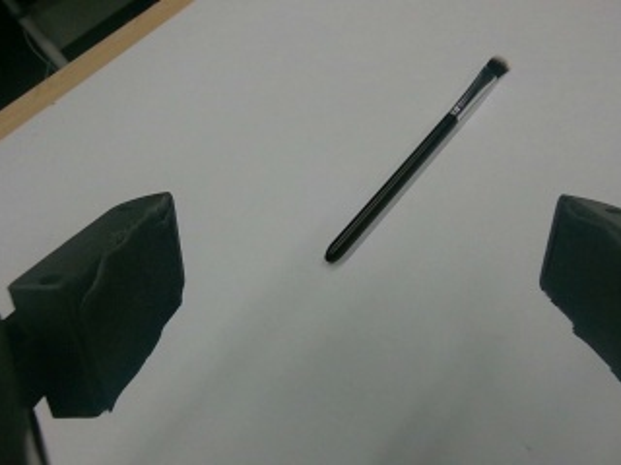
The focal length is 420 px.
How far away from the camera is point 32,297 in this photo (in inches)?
2.52

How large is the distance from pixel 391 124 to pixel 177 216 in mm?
129

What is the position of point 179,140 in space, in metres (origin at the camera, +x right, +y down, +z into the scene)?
(-0.085, -0.060, 0.279)

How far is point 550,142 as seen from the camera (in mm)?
196

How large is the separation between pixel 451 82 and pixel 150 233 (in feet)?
0.69

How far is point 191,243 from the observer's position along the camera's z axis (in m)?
0.22

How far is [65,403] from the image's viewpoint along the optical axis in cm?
7.0

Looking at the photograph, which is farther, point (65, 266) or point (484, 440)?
point (484, 440)

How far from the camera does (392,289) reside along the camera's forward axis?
176 millimetres

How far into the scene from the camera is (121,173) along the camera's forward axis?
0.28 m

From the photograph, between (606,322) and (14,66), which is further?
(14,66)

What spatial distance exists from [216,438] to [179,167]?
0.16 metres

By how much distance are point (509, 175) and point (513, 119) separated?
0.126 ft

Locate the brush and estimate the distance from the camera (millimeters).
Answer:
(416, 161), 211 millimeters

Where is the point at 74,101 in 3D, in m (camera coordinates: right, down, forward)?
(-0.190, -0.106, 0.348)

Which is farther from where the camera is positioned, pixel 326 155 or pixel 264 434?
pixel 326 155

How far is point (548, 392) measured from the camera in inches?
5.45

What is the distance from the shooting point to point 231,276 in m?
0.20
